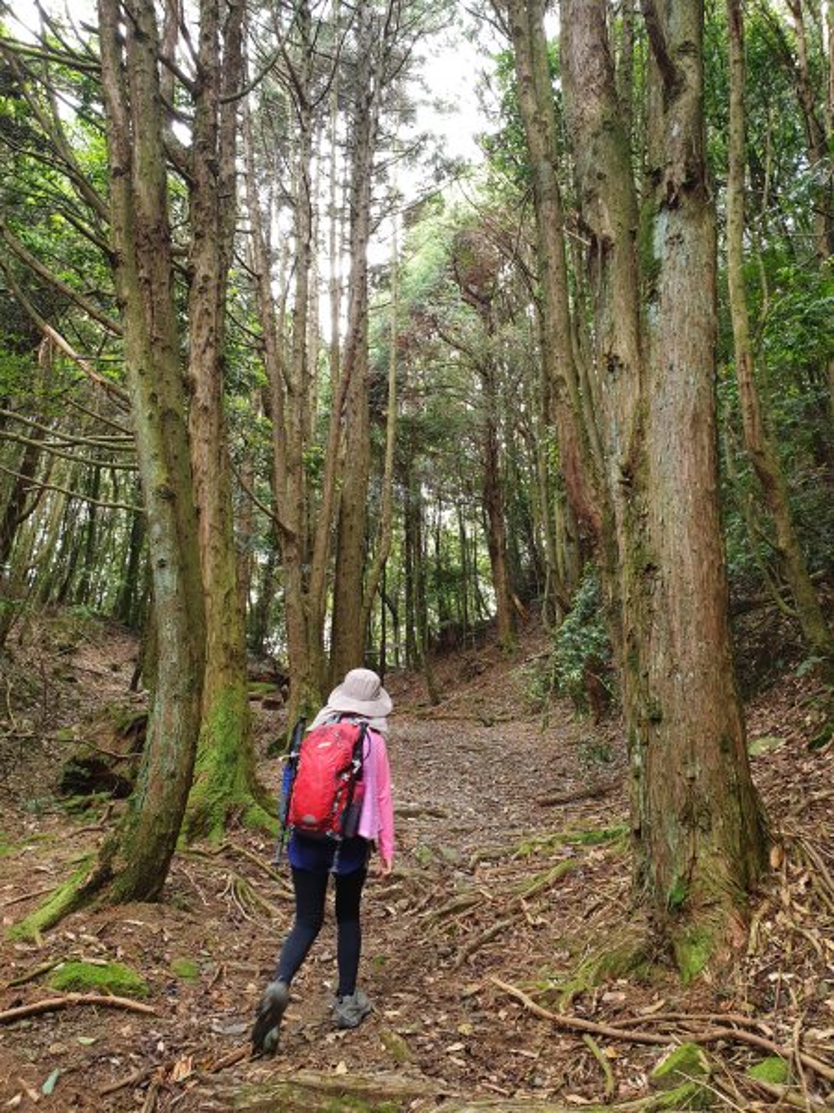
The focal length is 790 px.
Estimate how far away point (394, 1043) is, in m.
3.36
